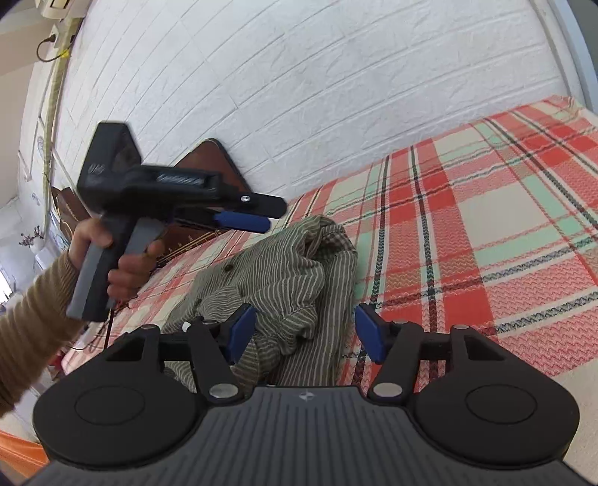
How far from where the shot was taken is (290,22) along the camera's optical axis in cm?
43.3

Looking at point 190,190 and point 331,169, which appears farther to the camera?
point 331,169

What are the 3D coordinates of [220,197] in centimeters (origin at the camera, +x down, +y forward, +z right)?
(-3.3, 19.8, -6.3)

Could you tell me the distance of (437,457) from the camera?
0.035 meters

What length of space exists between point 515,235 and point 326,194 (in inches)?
14.42

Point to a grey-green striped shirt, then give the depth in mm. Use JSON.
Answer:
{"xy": [276, 269], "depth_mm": 222}

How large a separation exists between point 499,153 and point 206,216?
34.7 centimetres

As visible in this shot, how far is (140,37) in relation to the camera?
51.1 cm

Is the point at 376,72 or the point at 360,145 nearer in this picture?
the point at 376,72

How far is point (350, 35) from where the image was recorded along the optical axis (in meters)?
0.421

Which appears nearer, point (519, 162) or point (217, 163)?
point (519, 162)

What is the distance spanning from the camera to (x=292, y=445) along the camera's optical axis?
0.040 m

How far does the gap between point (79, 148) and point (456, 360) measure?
52.40 inches

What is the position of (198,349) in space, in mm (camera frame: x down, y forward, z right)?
(32, 75, -32)

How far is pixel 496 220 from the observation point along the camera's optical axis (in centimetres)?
20.5

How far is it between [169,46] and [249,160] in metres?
0.389

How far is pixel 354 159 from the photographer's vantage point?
573mm

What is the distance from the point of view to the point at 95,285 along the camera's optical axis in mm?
188

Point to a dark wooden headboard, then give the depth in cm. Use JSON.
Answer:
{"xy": [209, 156], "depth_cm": 66.2}
